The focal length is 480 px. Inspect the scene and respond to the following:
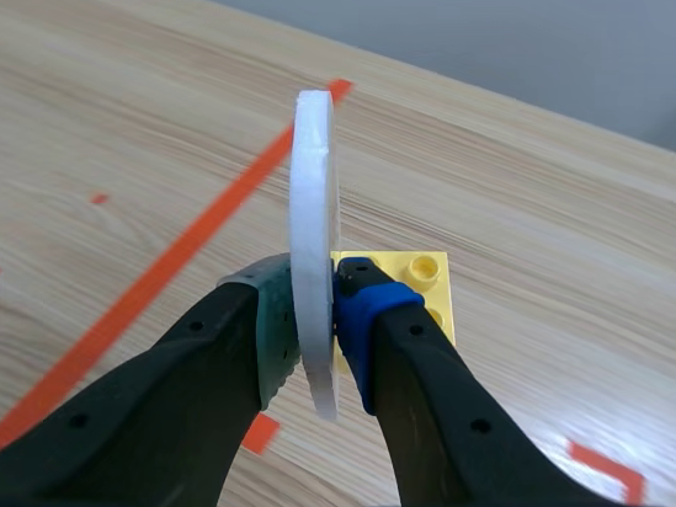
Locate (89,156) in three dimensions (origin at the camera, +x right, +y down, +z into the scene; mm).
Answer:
(-198, -77, 395)

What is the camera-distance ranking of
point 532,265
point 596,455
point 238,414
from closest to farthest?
point 238,414
point 596,455
point 532,265

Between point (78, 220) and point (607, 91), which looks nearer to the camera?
point (78, 220)

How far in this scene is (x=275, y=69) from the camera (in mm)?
480

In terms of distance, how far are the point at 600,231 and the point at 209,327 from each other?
1.173ft

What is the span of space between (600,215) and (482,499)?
38.0 centimetres

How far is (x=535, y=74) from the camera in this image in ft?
3.71

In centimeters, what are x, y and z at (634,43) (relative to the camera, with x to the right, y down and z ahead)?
(69.1, -49.0, 107.7)

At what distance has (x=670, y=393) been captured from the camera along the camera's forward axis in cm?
28.3

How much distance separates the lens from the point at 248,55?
491 millimetres

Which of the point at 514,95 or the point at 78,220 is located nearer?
the point at 78,220

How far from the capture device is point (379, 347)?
0.09m

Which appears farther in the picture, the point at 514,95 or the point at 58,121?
the point at 514,95

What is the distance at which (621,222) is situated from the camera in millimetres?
369

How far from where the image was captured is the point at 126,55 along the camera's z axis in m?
0.48

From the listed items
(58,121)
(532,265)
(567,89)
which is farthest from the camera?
(567,89)

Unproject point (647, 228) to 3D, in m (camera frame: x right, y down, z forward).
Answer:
(0.245, -0.020, 0.365)

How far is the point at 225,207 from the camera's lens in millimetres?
366

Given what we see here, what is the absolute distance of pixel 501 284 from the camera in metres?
0.33

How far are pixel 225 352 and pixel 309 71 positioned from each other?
437mm

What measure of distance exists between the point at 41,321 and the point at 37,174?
0.14 metres

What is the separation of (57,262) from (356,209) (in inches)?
8.25

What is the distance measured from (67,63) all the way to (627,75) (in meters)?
1.21
